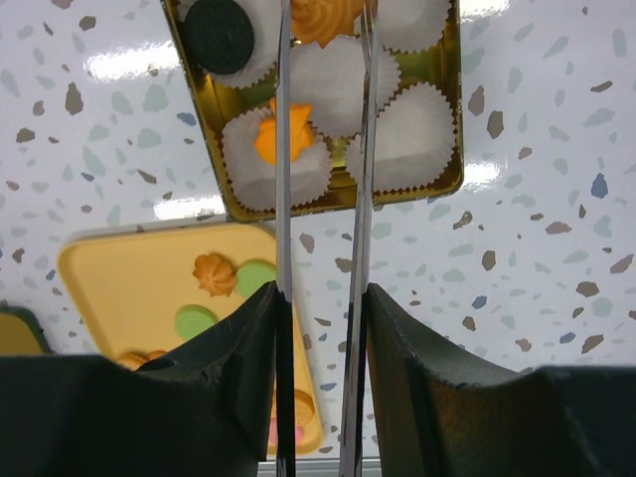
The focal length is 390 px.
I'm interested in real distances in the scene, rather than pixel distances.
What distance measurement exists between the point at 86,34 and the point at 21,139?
11.1cm

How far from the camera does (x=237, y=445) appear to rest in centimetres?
7.4

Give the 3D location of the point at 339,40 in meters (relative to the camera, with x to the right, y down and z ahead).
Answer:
(0.009, -0.131, 0.249)

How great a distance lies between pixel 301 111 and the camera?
262 mm

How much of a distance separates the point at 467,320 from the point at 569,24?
25.4 cm

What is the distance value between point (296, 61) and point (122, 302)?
29.2cm

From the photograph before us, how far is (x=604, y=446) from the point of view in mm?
30

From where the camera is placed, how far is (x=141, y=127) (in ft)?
1.027

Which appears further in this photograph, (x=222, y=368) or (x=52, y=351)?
(x=52, y=351)

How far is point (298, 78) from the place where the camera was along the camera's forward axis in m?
0.265

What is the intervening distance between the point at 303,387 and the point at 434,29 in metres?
0.358

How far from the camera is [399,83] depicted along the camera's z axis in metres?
0.261

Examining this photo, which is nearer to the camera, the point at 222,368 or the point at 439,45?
the point at 222,368

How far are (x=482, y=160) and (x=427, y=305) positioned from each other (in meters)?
0.144

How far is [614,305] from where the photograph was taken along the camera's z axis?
1.184 feet

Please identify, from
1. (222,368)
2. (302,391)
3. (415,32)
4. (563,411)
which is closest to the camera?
(563,411)

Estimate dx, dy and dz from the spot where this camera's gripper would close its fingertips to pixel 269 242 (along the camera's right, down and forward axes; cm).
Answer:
(-4.9, -1.9, 20.0)

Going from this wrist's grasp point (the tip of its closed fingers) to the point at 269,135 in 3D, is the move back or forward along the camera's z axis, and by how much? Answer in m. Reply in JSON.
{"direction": "forward", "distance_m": 0.129}

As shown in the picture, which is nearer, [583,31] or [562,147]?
[583,31]

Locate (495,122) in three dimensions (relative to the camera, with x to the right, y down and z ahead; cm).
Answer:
(12.8, -9.2, 29.4)

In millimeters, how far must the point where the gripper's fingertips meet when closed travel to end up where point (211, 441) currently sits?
90

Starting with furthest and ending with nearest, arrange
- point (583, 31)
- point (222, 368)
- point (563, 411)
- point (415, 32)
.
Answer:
point (583, 31), point (415, 32), point (222, 368), point (563, 411)

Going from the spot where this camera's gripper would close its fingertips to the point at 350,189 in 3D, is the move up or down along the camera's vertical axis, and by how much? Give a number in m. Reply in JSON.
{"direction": "up", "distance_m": 0.059}

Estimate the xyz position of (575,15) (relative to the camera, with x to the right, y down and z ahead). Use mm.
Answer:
(168, -154, 260)

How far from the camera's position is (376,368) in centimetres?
11.6

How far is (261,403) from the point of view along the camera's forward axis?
103 mm

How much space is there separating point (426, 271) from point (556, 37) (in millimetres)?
202
